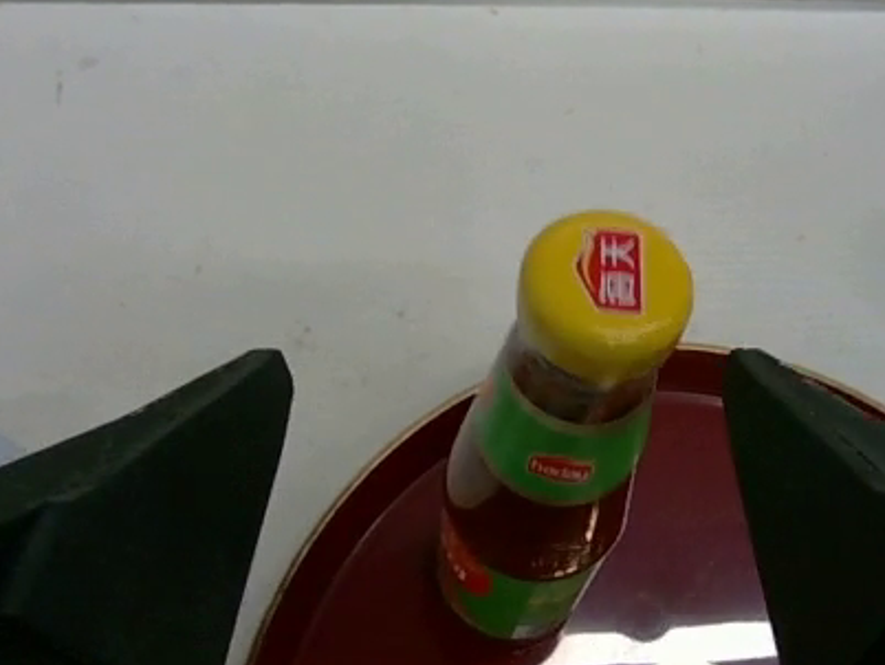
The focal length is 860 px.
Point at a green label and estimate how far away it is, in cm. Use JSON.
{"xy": [553, 461], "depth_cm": 18.7}
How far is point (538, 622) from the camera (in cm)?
26.7
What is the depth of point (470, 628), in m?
0.304
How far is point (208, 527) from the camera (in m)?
0.117
